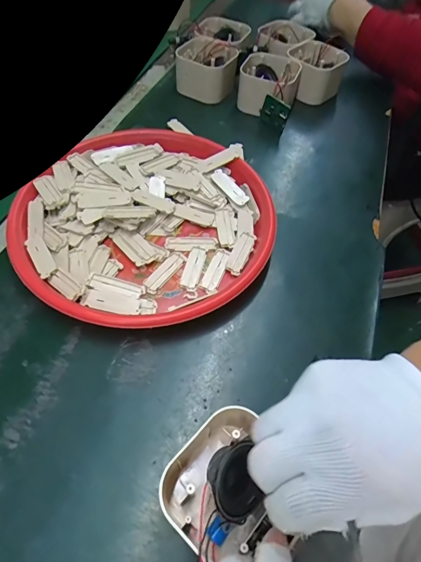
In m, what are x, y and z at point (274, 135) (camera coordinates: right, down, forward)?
(0.101, -0.230, 0.560)

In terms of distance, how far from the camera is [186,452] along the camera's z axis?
295mm

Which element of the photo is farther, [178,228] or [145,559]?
[178,228]

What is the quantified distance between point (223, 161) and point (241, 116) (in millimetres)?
162

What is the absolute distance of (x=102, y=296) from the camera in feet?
1.19

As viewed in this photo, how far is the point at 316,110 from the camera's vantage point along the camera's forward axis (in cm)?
60.7

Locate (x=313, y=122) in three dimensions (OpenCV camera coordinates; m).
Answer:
(0.172, -0.265, 0.593)

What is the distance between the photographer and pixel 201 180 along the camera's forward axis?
1.473 feet

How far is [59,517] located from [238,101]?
23.39 inches

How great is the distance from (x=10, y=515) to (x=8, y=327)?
0.533 feet

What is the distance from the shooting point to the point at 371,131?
560 mm

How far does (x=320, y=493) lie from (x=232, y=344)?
0.612ft

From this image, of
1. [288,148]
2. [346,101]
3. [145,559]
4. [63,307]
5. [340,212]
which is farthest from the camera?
[346,101]

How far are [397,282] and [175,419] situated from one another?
1.03 metres

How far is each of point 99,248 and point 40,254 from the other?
0.06 meters

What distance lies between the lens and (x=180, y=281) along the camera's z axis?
386 millimetres

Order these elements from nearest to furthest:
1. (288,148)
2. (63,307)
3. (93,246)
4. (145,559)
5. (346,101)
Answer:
(145,559) → (63,307) → (93,246) → (288,148) → (346,101)

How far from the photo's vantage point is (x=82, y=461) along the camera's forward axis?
0.948ft

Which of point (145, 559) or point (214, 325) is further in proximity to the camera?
point (214, 325)

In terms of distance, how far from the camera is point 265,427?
21.0 cm

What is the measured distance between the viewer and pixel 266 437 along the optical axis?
20.6cm

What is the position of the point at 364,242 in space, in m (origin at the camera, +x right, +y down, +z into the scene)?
(0.184, -0.046, 0.425)
